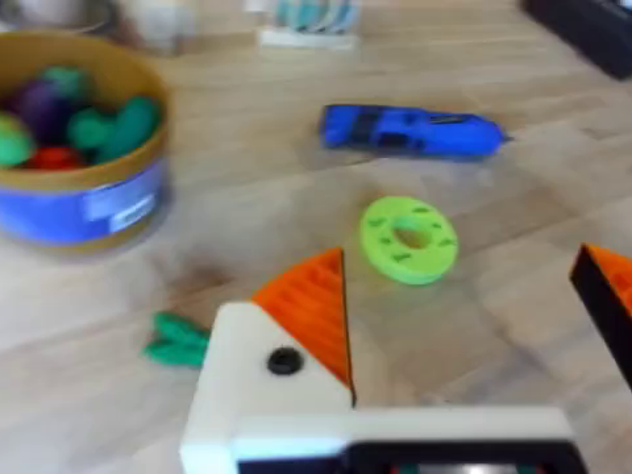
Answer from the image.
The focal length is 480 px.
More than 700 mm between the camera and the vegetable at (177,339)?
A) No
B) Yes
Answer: A
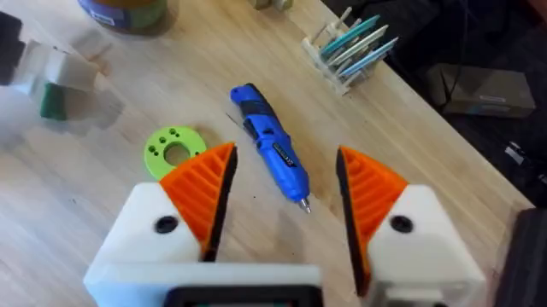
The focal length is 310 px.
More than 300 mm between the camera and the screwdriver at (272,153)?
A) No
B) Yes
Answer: B
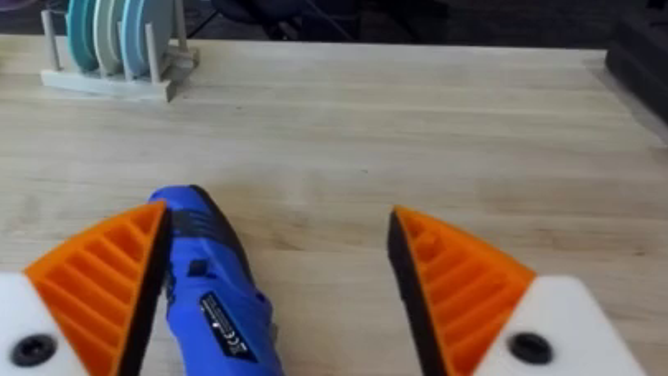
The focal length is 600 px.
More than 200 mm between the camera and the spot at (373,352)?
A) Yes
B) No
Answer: A
